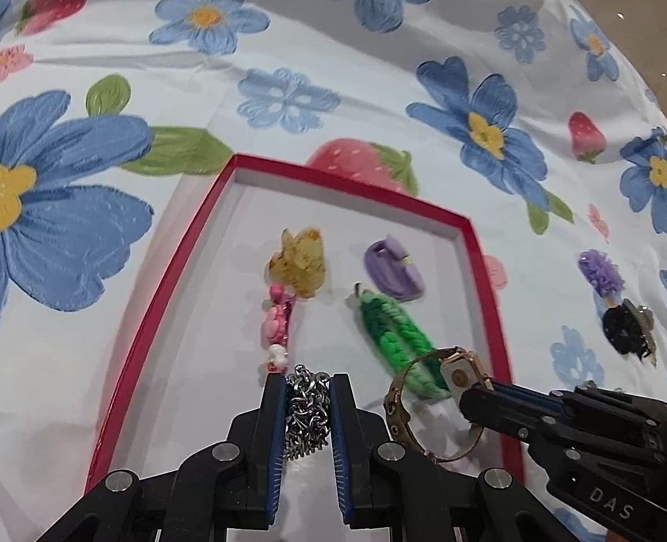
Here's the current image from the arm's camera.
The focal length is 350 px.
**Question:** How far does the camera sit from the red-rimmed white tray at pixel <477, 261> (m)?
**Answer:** 0.270 m

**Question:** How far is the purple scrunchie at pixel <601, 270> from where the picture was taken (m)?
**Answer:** 0.388 m

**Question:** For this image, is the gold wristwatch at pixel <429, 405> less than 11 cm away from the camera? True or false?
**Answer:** false

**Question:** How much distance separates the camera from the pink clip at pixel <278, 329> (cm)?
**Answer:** 19.0 cm

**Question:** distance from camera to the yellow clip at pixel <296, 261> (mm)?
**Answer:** 218 mm

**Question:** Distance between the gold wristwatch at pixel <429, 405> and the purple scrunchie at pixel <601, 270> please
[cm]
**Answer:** 37.9 cm

